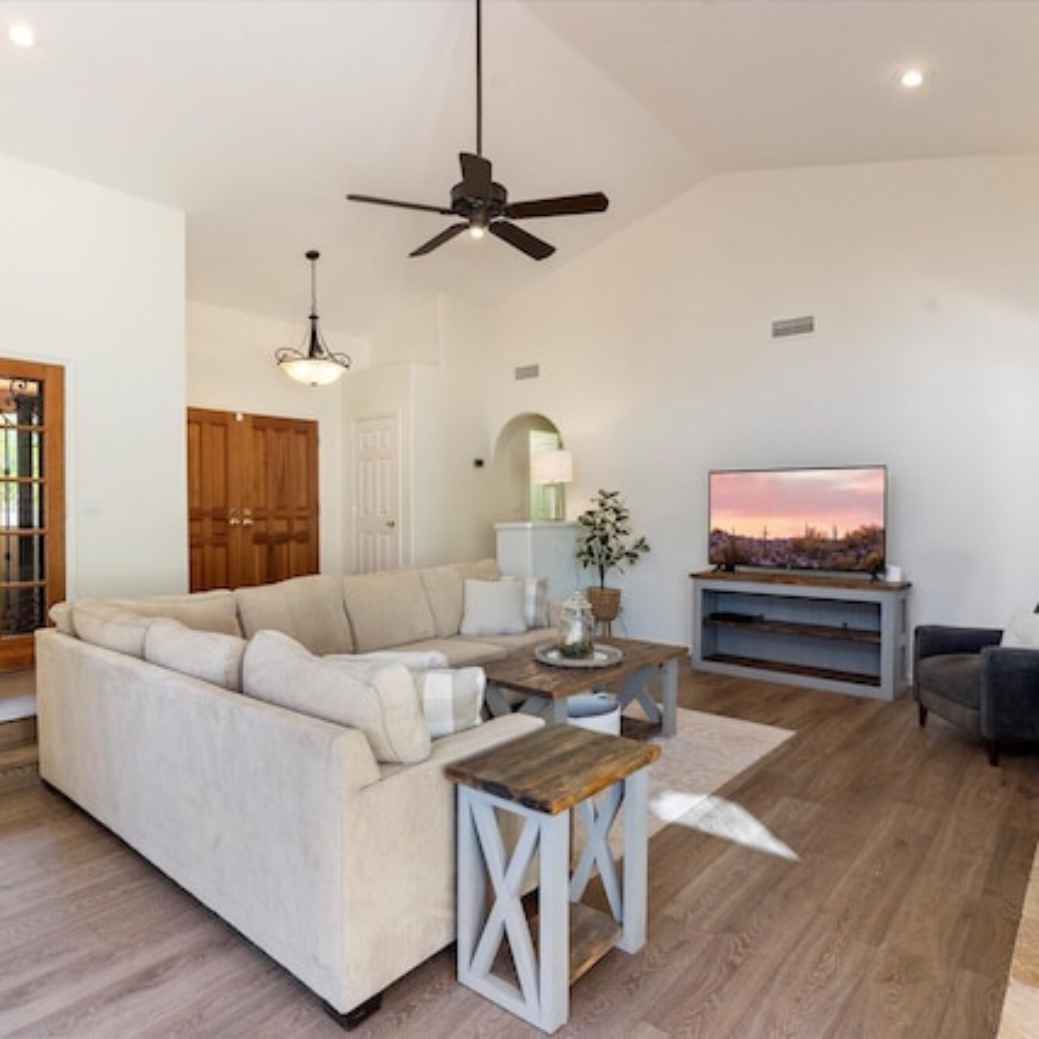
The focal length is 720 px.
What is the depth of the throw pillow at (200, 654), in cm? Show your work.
Endpoints: (143, 640), (241, 665)
True span ~ 34.7 cm
Apparent span = sqrt((241 - 143)**2 + (665 - 640)**2) = 101 px
Depth = focal length * true span / apparent span = 720 * 34.7 / 101 = 247.4 cm
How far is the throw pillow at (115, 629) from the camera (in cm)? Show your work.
Endpoints: (70, 614), (145, 636)
True span ~ 32.0 cm
Apparent span = sqrt((145 - 70)**2 + (636 - 614)**2) = 78 px
Depth = focal length * true span / apparent span = 720 * 32.0 / 78 = 295.4 cm
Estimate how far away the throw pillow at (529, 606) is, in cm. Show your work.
Endpoints: (527, 577), (541, 628)
True span ~ 35.3 cm
Apparent span = sqrt((541 - 527)**2 + (628 - 577)**2) = 53 px
Depth = focal length * true span / apparent span = 720 * 35.3 / 53 = 479.5 cm
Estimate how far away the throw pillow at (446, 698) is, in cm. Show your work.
Endpoints: (448, 667), (448, 736)
True span ~ 20.8 cm
Apparent span = 736 - 667 = 69 px
Depth = focal length * true span / apparent span = 720 * 20.8 / 69 = 217.0 cm
